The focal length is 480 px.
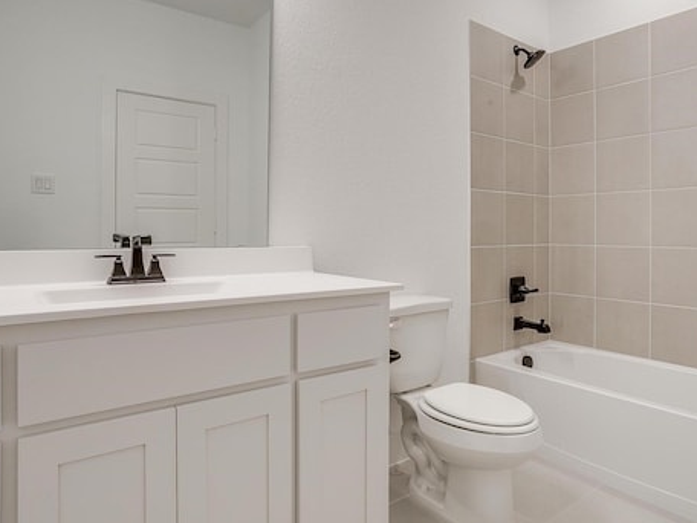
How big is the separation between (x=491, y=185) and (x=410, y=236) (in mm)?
599

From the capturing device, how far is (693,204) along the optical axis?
2.11 m

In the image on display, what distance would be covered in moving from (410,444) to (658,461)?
93cm

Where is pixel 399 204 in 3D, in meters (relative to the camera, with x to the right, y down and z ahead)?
(0.23, -0.25, 2.06)

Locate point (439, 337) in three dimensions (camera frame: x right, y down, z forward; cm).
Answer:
(36, 30, 189)

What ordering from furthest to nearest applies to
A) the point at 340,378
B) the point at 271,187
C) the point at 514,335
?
the point at 514,335 → the point at 271,187 → the point at 340,378

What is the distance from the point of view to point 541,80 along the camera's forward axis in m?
2.61

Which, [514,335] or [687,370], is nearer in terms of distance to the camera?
[687,370]

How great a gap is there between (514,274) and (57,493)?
2166 millimetres

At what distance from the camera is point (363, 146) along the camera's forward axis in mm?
1938

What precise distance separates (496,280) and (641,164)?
0.92 m

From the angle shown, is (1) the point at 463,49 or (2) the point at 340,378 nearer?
(2) the point at 340,378

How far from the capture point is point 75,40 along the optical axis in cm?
139

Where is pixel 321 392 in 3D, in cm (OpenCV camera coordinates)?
(-7, 33, 124)

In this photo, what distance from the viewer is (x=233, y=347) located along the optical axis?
1.11 m

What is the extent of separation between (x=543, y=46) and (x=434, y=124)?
1.05 meters

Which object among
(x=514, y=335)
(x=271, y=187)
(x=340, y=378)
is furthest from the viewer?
(x=514, y=335)

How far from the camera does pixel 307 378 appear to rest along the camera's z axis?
4.01 ft

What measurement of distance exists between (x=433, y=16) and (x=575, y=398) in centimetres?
183

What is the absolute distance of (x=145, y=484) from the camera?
3.34 ft

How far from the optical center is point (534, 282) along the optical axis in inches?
104

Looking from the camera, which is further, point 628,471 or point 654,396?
point 654,396

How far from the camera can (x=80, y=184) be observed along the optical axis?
4.65ft
